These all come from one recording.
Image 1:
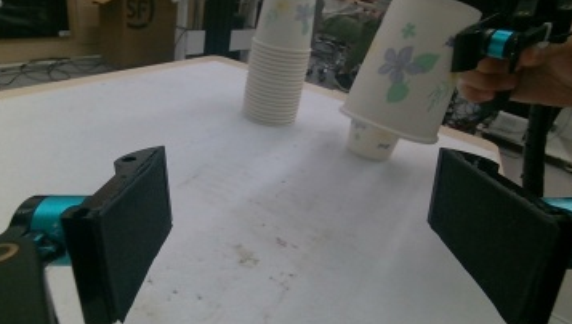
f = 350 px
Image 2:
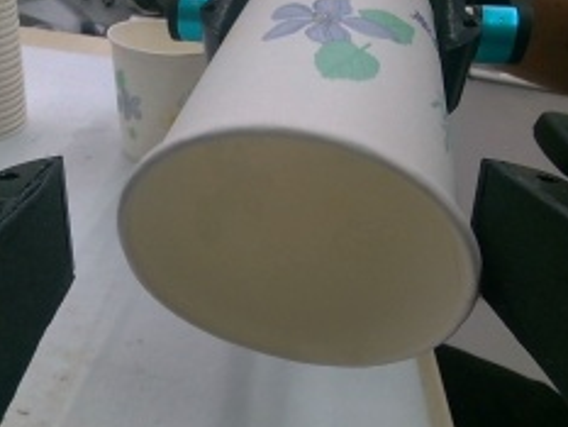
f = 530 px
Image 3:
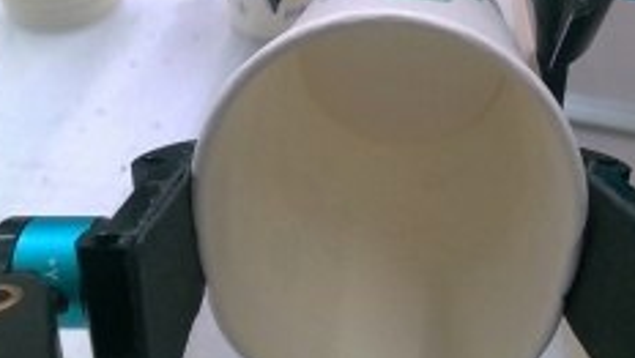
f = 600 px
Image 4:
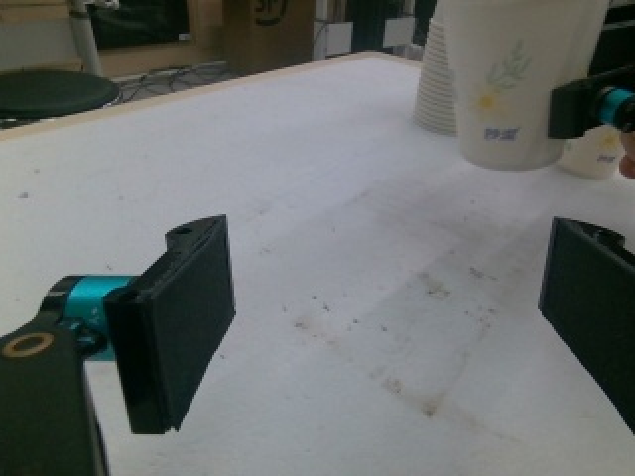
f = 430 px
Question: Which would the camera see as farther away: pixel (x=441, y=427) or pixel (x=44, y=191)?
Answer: pixel (x=44, y=191)

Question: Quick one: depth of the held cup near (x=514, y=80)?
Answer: 183mm

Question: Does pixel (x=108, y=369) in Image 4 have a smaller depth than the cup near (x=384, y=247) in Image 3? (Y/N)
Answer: N

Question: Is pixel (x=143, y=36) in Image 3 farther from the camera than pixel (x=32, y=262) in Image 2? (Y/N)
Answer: Y

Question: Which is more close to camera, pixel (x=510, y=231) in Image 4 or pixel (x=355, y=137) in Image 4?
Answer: pixel (x=510, y=231) in Image 4

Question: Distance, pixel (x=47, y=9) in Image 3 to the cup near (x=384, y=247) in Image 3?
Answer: 298mm

